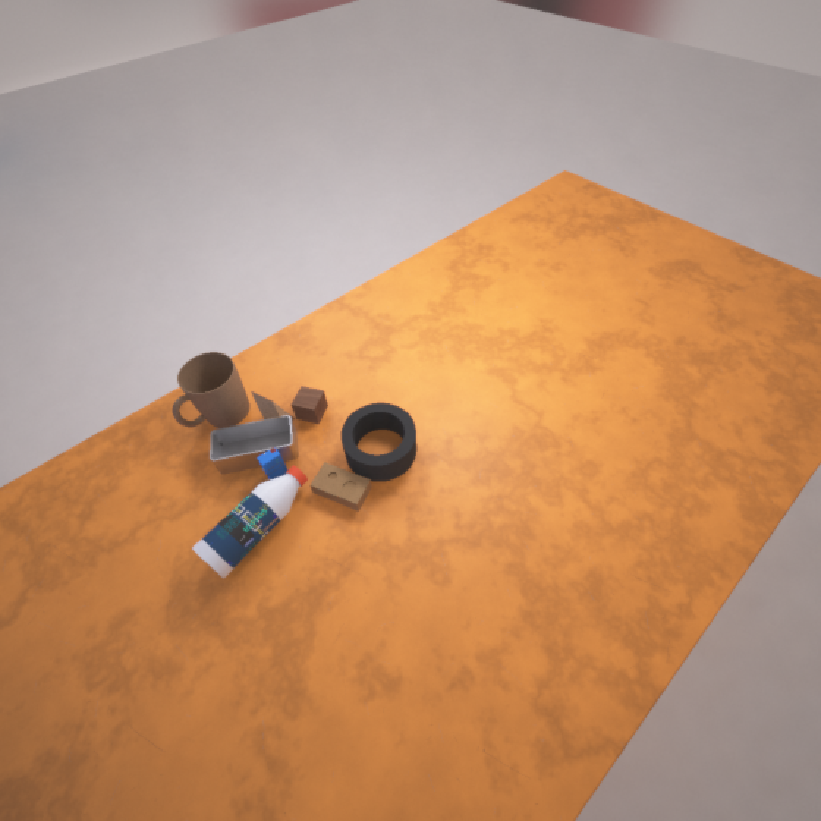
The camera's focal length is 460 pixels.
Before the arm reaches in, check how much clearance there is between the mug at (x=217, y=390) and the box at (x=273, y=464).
4 in
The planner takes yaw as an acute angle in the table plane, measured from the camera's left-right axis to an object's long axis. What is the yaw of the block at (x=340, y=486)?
24 deg
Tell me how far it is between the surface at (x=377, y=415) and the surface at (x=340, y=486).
5 in
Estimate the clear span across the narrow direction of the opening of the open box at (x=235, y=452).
2 in
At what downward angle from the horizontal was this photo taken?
53 deg
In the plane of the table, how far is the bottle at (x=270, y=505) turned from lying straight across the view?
52 deg
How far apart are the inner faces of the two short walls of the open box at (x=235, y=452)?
5 in
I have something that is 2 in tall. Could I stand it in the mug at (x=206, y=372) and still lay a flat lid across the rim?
Yep
